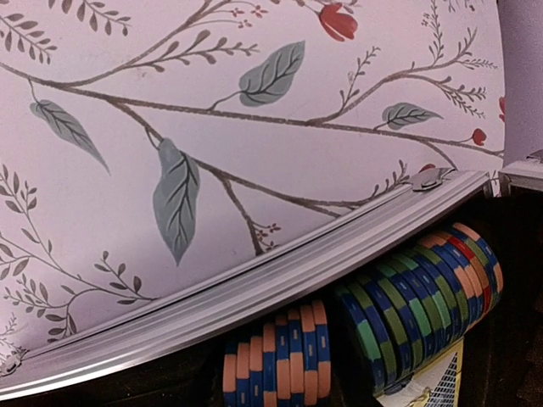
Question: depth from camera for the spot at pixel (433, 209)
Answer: Around 7.5 centimetres.

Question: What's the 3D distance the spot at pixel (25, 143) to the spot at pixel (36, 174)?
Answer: About 1.3 centimetres.

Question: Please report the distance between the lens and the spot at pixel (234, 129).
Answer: Approximately 9.2 centimetres.

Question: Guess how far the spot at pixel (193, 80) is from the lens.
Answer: Looks like 8.7 centimetres.

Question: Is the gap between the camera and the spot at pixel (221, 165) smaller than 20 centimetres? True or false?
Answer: true

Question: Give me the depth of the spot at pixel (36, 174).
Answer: 7.9 centimetres.

